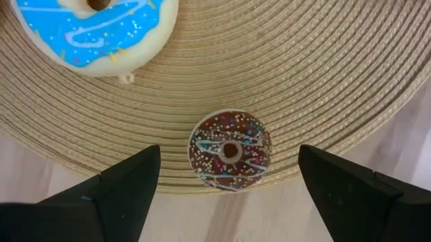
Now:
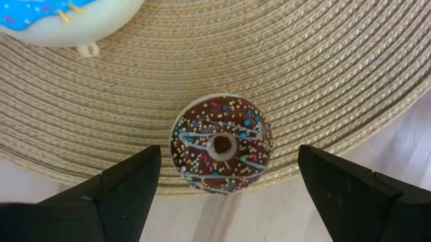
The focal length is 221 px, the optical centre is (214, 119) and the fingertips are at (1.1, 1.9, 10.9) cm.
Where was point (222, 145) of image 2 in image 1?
[230, 151]
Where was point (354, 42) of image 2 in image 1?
[339, 64]
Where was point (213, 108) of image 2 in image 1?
[222, 121]
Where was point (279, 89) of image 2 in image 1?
[277, 104]
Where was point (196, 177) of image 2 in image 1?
[209, 176]
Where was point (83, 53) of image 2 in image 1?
[122, 81]
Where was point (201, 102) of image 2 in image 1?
[212, 116]
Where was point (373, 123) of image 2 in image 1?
[360, 131]
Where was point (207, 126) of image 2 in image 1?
[218, 135]
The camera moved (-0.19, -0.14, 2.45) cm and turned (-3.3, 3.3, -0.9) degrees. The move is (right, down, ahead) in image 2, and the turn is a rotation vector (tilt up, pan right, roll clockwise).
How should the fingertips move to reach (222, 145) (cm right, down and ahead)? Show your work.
In image 1: (230, 151)
Lens distortion: small
Without the rotation = (230, 151) rotated by (3.3, -3.3, 0.9) degrees = (217, 138)
Parallax in y = 138 − 145 = -7 px, too small to triangulate
Estimated depth ≈ 10.1 cm
Right of the camera = (x − centre x) × depth / focal length = (222 − 214) × 10.1 / 221 = 0.4 cm
Down from the camera = (y − centre y) × depth / focal length = (145 − 119) × 10.1 / 221 = 1.2 cm
From the fingertips = (right, down, depth) − fingertips = (0.4, 1.2, 10.1) − (1.1, 1.9, 10.9) = (-0.7, -0.7, -0.8) cm
Between the fingers? yes
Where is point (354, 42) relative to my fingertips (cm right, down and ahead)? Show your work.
In image 1: (339, 64)
Lens distortion: small
Without the rotation = (339, 64) rotated by (3.3, -3.3, 0.9) degrees = (325, 54)
Parallax in x = 325 − 354 = -29 px
Pixels from centre = 325 − 214 = 111 px
Depth = (focal length × move right − pixels from centre × move ahead) / parallax = (221 × (-0.19) − 111 × 2.45) / (-29) = (-41.99 − 271.95) / (-29) = -313.94 / (-29) = 10.8 cm
Right of the camera = (x − centre x) × depth / focal length = (354 − 214) × 10.8 / 221 = 6.8 cm
Down from the camera = (y − centre y) × depth / focal length = (42 − 119) × 10.8 / 221 = -3.8 cm
From the fingertips = (right, down, depth) − fingertips = (6.8, -3.8, 10.8) − (1.1, 1.9, 10.9) = (5.7, -5.7, -0.1) cm
Between the fingers? no
